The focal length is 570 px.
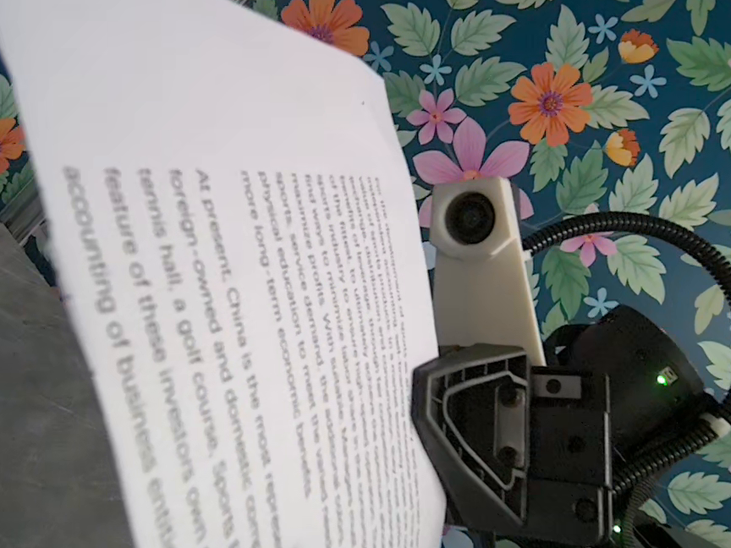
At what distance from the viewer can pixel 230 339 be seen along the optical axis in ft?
0.30

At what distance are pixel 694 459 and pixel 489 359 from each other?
0.59m

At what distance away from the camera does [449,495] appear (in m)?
0.20

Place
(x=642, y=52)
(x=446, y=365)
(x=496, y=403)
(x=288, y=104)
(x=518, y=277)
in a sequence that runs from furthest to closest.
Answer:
(x=642, y=52) > (x=518, y=277) > (x=496, y=403) > (x=446, y=365) > (x=288, y=104)

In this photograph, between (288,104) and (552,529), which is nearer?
(288,104)

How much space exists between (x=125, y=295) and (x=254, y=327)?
0.101ft

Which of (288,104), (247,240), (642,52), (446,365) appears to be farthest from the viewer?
(642,52)

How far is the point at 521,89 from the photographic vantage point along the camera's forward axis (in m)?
0.70

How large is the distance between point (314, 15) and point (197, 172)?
0.69m

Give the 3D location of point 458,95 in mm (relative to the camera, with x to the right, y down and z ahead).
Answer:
(105, -198, 703)

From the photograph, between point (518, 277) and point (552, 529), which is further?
point (518, 277)

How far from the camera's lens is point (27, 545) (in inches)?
15.05

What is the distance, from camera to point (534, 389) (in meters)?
0.23

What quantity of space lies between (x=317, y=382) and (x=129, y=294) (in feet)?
0.18

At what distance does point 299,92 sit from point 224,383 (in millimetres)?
68

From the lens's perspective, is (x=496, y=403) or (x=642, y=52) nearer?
(x=496, y=403)

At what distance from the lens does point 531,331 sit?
24.1 centimetres

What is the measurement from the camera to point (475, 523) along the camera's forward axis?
0.20 m

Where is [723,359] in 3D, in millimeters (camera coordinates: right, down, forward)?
(389, 91, 677)

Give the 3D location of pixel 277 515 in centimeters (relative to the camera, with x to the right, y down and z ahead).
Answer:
(-1.7, 4.2, 10.2)

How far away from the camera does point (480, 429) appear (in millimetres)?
209

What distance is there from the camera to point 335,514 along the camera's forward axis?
0.12 m

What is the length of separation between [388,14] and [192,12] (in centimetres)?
67.5
